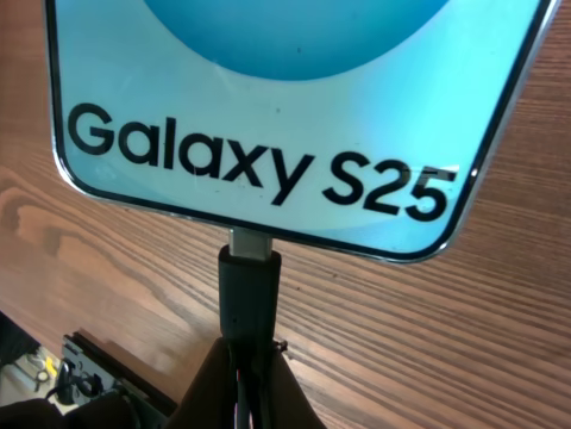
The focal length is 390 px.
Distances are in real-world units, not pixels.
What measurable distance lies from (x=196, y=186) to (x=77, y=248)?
0.496 metres

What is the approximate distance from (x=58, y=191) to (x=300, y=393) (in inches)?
21.21

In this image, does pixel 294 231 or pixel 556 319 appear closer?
pixel 294 231

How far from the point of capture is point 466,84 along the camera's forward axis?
0.053m

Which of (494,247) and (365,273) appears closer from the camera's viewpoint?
(494,247)

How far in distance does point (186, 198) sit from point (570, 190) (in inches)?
9.99

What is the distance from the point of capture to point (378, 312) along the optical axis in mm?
294

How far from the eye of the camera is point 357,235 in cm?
6.2

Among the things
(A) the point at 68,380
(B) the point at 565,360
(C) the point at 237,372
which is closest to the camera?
(C) the point at 237,372

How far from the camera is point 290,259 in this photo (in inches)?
12.94

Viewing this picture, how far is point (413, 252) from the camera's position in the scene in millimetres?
63

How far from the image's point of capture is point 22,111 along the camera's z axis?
21.52 inches

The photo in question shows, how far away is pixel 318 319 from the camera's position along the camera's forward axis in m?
0.318

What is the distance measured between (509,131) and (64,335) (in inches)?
20.56

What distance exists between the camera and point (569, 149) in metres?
0.240

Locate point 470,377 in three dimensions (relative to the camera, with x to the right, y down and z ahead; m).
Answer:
(0.121, 0.107, 0.266)

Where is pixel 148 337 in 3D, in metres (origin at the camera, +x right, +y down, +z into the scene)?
(-0.154, 0.138, 0.417)
